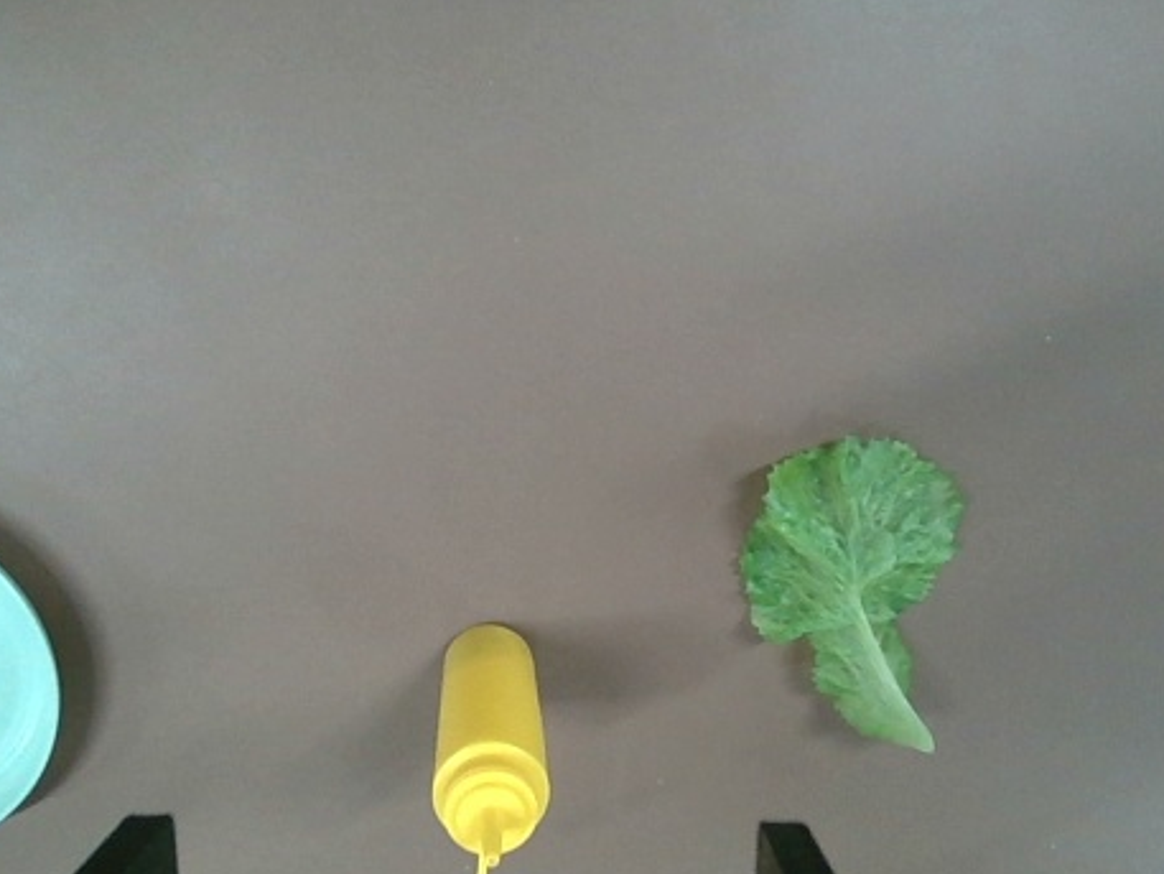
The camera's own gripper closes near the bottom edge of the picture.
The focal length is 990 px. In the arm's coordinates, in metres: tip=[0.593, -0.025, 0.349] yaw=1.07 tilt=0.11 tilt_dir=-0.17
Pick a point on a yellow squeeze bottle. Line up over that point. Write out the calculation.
Yellow squeeze bottle: pixel (492, 788)
Where the gripper would land: (488, 456)
Offset right in the image ≈ 0.000 m
Offset up in the image ≈ -0.105 m
Image right, in the arm's axes = (cos(yaw), sin(yaw)) = (cos(1.07), sin(1.07)) = (0.480, 0.877)
Image up, in the arm's axes = (-sin(yaw), cos(yaw)) = (-0.877, 0.480)
Move = offset right × image right + offset up × image up = 0.000 × (0.480, 0.877) + (-0.105) × (-0.877, 0.480) = (0.092, -0.050) m
New position = tip + move = (0.593, -0.025) + (0.092, -0.050) = (0.685, -0.075) m
Distance to move = √(0.092² + (-0.050)²) = 0.105 m
Lined up before moving (within 0.02 m)? 0.105 ≥ 0.02, so no
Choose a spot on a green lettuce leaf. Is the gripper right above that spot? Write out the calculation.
Green lettuce leaf: pixel (849, 544)
Where the gripper would land: (488, 456)
Offset right in the image ≈ 0.183 m
Offset up in the image ≈ -0.046 m
Image right, in the arm's axes = (cos(yaw), sin(yaw)) = (cos(1.07), sin(1.07)) = (0.480, 0.877)
Image up, in the arm's axes = (-sin(yaw), cos(yaw)) = (-0.877, 0.480)
Move = offset right × image right + offset up × image up = 0.183 × (0.480, 0.877) + (-0.046) × (-0.877, 0.480) = (0.128, 0.138) m
New position = tip + move = (0.593, -0.025) + (0.128, 0.138) = (0.721, 0.113) m
Distance to move = √(0.128² + 0.138²) = 0.188 m
Lined up (within 0.02 m)? 0.188 ≥ 0.02, so no
